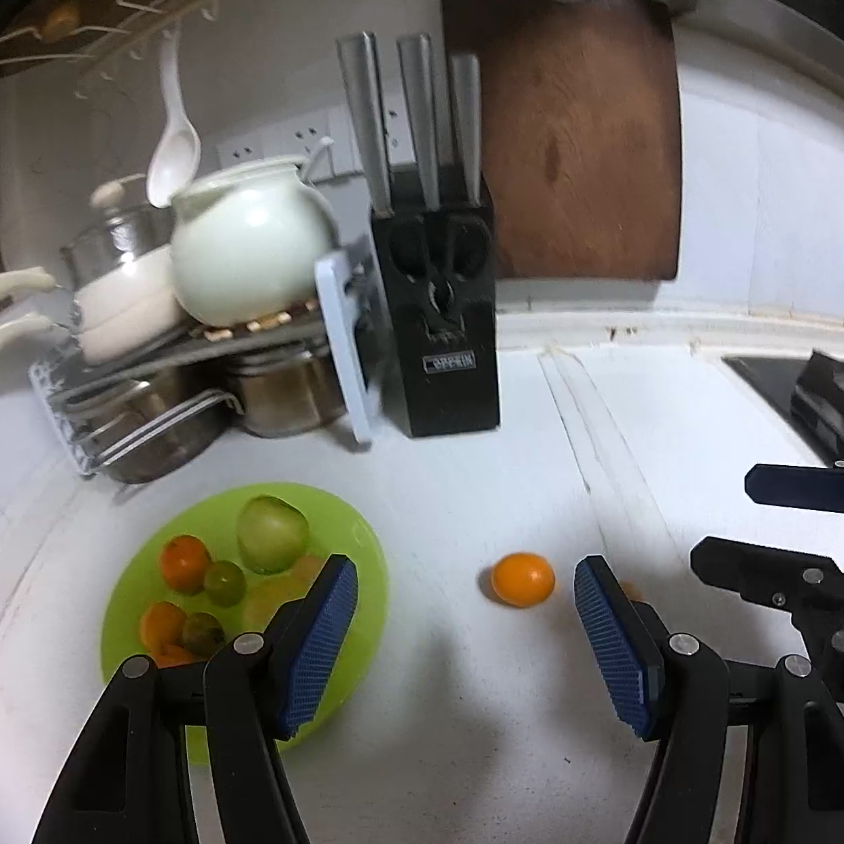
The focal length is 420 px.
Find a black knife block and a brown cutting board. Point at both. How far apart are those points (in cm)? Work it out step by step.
Black knife block: pixel (434, 258), depth ≈ 27.1 cm
Brown cutting board: pixel (581, 126), depth ≈ 33.5 cm
Difference across the image ≈ 26.0 cm
Depth difference = 33.5 − 27.1 = 6.4 cm
Distance = √(difference across the image² + depth difference²) = √(26.0² + 6.4²) = 26.8 cm
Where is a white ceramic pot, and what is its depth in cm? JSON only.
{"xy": [253, 230], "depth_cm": 24.4}
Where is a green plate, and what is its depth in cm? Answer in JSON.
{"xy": [340, 532], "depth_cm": 26.8}
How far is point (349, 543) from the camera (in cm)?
26.0
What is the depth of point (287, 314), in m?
0.300
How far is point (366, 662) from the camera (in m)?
0.190
